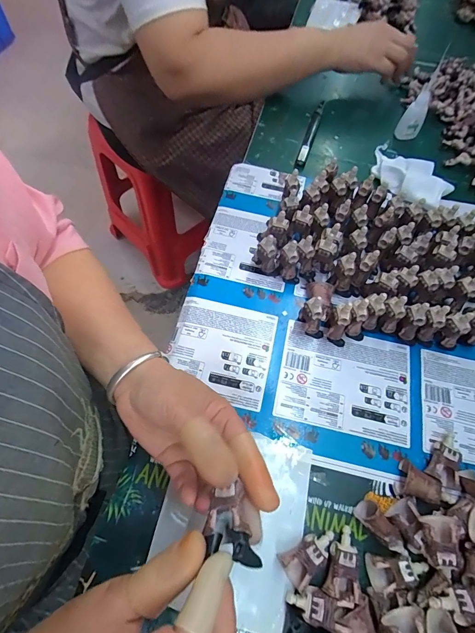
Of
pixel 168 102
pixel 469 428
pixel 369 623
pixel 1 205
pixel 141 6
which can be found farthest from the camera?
pixel 168 102

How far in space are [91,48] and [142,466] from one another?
2.461 feet

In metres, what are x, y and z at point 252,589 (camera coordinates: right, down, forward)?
(0.012, 0.218, 0.272)

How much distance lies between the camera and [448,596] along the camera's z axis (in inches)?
9.96

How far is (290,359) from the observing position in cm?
36.4

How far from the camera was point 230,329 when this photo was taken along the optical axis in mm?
375

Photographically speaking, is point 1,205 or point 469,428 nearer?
point 1,205

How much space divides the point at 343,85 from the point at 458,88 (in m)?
0.176

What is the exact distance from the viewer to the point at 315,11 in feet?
2.479

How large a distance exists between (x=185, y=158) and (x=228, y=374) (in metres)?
0.578

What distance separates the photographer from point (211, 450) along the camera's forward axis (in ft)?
0.726

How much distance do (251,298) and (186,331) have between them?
0.084 m

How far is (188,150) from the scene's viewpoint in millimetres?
745

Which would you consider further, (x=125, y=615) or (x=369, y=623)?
(x=369, y=623)

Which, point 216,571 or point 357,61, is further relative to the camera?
point 357,61

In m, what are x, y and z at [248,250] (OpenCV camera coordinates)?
(0.014, -0.082, 0.423)

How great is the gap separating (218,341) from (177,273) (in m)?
0.868

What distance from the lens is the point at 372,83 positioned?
54.4 cm

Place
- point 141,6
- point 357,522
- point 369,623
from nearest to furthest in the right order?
point 369,623
point 357,522
point 141,6

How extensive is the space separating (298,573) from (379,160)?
513mm

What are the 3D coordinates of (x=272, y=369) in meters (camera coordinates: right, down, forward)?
(0.037, 0.056, 0.361)

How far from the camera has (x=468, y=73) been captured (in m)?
0.550

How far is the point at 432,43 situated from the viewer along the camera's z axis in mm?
762
